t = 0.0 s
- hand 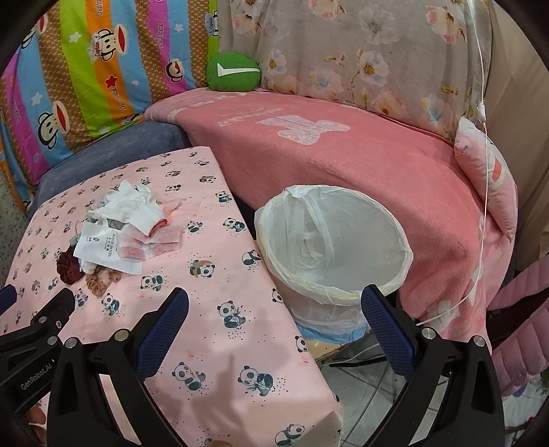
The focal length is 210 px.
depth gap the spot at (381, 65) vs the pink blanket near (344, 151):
16 cm
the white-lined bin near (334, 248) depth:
47 cm
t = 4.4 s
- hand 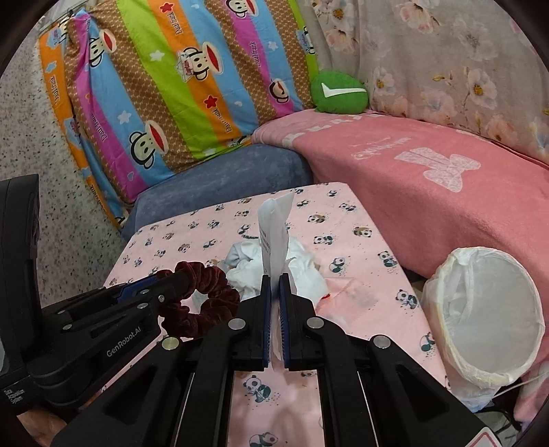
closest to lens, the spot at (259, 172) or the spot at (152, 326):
the spot at (152, 326)
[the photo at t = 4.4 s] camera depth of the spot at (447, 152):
46 cm
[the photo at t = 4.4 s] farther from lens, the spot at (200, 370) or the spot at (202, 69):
the spot at (202, 69)
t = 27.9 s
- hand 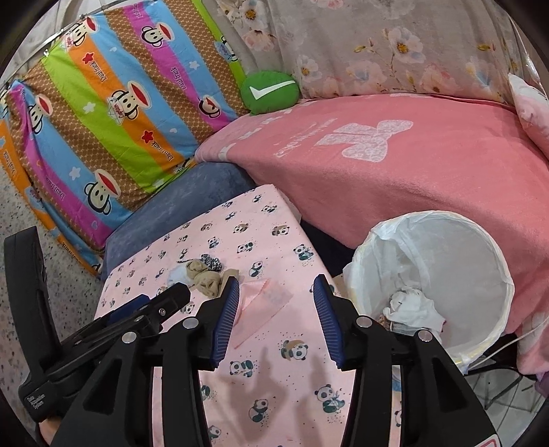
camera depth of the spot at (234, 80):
103 cm
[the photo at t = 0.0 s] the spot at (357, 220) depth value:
41 cm
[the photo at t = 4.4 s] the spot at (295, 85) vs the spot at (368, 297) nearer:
the spot at (368, 297)
